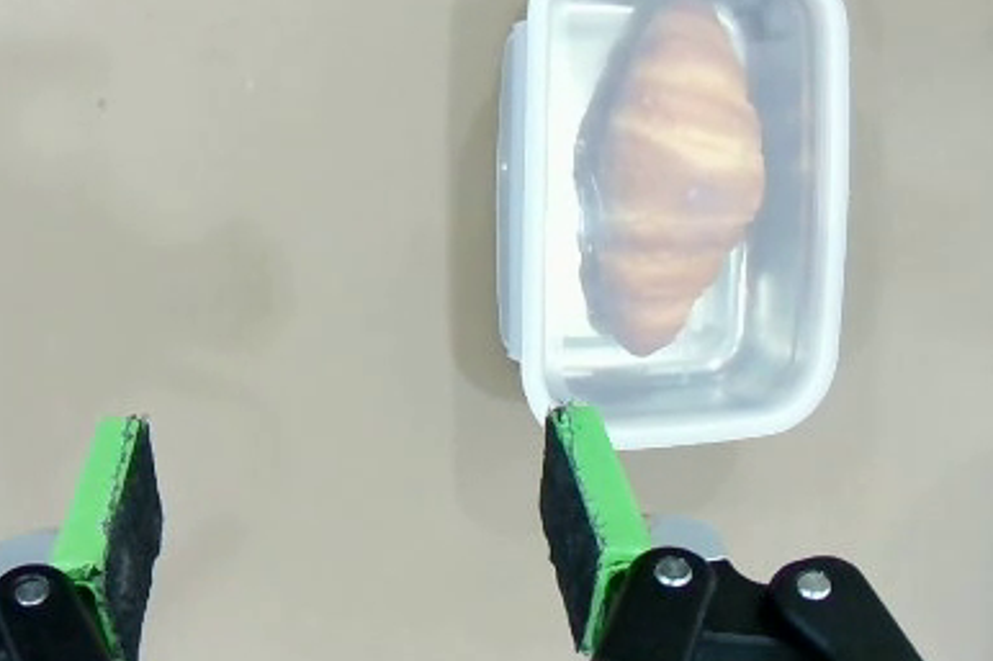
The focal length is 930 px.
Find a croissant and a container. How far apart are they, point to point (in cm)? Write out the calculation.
Croissant: at (670, 158), depth ≈ 38.2 cm
Container: at (749, 363), depth ≈ 39.5 cm
Gap across the image ≈ 10.1 cm
Depth gap = 39.5 − 38.2 = 1.3 cm
Straight-line distance = √(gap across the image² + depth gap²) = √(10.1² + 1.3²) = 10.2 cm
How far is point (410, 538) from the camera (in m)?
0.39
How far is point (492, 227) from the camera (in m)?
0.39
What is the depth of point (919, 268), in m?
0.41
